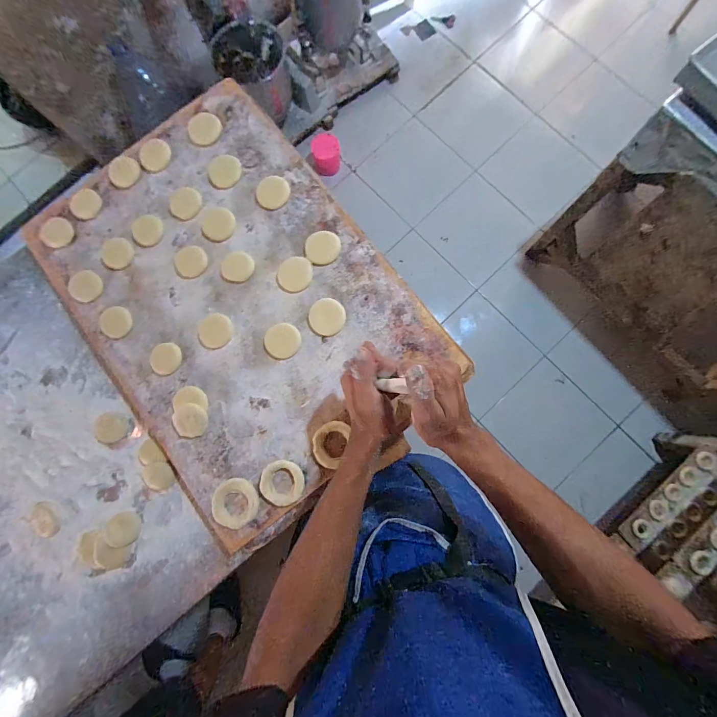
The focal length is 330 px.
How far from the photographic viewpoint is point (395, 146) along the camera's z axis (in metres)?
1.609

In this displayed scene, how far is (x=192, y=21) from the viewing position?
1377 mm

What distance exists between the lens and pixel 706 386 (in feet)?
3.864

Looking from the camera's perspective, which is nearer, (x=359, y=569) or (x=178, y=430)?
(x=359, y=569)

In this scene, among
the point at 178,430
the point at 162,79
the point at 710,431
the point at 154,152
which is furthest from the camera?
the point at 162,79

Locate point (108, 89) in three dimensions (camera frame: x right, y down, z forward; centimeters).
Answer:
(-107.1, -115.2, 139.4)

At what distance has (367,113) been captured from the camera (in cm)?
163.1

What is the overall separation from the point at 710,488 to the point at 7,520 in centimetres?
172.0

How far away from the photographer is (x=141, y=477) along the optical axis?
0.492m

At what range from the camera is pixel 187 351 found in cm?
48.7

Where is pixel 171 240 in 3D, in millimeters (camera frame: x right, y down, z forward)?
(-290, -183, 506)

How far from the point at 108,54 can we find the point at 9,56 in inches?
12.80

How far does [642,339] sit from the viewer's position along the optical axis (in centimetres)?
135.4

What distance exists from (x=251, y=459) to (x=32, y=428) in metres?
0.371

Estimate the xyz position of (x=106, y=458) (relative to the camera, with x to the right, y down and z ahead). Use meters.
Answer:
(-0.388, 0.154, 0.501)

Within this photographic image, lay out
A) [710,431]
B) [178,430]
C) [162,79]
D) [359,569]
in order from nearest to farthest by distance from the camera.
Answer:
[359,569] < [178,430] < [710,431] < [162,79]

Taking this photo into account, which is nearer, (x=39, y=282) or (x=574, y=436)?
(x=39, y=282)

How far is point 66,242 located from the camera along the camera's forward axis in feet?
1.712

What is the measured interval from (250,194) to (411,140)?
1.424 m

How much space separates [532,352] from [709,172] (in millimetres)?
733

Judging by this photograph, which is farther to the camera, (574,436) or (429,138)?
(429,138)

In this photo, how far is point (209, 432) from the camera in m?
0.465

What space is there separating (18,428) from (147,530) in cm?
27.0
